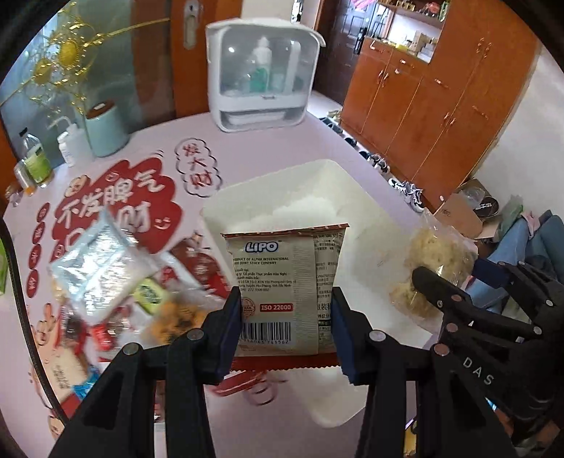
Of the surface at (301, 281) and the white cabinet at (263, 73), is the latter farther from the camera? yes
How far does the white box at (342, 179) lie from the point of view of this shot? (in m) 0.363
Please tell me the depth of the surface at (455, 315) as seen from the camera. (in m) 0.083
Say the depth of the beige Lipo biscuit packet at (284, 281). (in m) 0.111
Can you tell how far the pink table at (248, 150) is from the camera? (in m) 0.493
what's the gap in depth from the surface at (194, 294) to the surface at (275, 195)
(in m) 0.100
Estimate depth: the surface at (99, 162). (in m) 0.421
